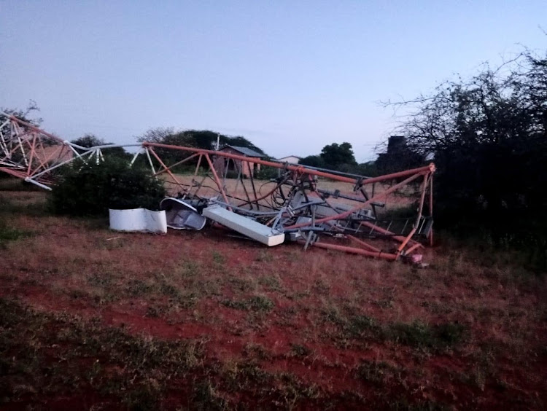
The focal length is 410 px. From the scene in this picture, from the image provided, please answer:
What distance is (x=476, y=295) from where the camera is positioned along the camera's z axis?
17.4 feet

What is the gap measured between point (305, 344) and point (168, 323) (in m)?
1.31

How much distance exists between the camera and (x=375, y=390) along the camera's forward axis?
9.82ft

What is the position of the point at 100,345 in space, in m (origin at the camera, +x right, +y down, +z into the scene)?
(-1.44, 1.17, 3.40)

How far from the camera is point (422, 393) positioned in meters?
2.97

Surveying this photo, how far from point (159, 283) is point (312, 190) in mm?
4512

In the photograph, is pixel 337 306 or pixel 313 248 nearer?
pixel 337 306

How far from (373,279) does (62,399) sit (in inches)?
164

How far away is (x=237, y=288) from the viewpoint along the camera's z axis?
5.05 m

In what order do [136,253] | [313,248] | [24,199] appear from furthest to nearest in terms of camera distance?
[24,199], [313,248], [136,253]

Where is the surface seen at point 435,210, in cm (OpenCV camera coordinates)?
(372, 13, 945)

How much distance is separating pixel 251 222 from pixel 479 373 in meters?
5.35

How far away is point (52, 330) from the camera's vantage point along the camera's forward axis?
3658 millimetres

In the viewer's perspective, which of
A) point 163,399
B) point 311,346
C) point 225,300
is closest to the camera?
point 163,399

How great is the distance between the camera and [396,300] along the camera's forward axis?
16.2ft

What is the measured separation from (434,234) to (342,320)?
5598 millimetres

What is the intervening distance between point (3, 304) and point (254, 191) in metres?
6.30

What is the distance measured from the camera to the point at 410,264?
6641 millimetres

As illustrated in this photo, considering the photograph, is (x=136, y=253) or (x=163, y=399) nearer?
(x=163, y=399)

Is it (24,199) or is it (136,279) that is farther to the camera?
(24,199)

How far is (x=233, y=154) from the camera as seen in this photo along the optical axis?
9.15 meters

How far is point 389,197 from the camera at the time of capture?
1091 cm

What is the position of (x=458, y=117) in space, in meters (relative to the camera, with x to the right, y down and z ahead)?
(4.11, -1.95, 9.12)
